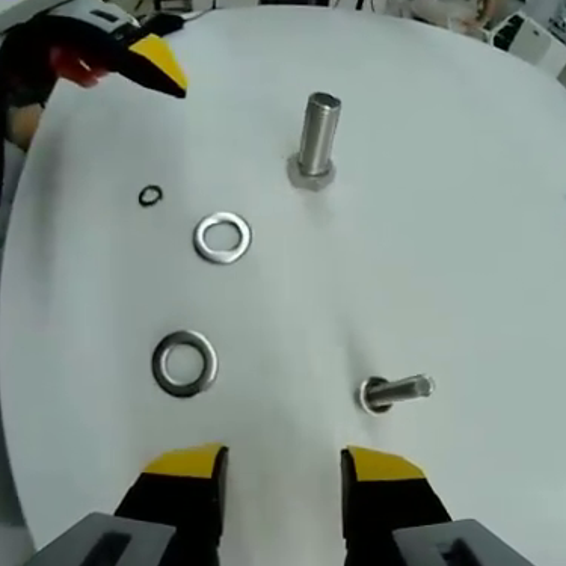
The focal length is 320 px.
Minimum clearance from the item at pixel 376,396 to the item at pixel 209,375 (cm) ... 7
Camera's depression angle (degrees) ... 66
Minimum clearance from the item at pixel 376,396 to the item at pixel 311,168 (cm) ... 12
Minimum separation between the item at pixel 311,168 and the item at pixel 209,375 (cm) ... 11
